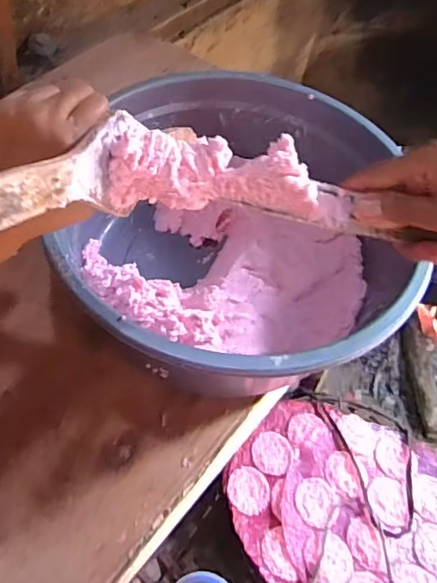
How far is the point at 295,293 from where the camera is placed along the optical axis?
2.094 feet

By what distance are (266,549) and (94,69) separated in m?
0.919

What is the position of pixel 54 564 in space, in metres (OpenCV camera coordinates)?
(-0.157, 0.251, 0.532)

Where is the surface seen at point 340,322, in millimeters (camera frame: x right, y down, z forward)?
(134, 30, 631)

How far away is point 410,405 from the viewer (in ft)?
5.685

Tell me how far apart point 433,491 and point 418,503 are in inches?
1.58

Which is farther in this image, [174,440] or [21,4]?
[21,4]

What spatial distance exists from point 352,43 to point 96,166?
6.436 ft

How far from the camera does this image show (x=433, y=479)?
114.9 cm

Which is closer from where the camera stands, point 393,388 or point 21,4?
point 21,4

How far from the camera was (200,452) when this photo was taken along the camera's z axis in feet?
1.981

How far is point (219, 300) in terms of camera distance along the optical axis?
620 millimetres

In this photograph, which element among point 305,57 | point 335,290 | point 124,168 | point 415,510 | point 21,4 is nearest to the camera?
point 124,168

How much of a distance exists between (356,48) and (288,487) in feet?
5.320

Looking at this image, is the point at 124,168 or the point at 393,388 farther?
the point at 393,388

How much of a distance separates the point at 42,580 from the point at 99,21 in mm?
1136

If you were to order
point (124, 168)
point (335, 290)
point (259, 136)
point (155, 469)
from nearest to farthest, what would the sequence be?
1. point (124, 168)
2. point (155, 469)
3. point (335, 290)
4. point (259, 136)

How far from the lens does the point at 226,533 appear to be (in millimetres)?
1146

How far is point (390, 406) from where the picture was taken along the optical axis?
1.738 meters

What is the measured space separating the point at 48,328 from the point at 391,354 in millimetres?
1375

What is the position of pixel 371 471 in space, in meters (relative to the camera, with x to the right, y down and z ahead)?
(0.290, 0.336, 1.142)

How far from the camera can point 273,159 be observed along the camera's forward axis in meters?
0.331

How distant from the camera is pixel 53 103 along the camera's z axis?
323 millimetres
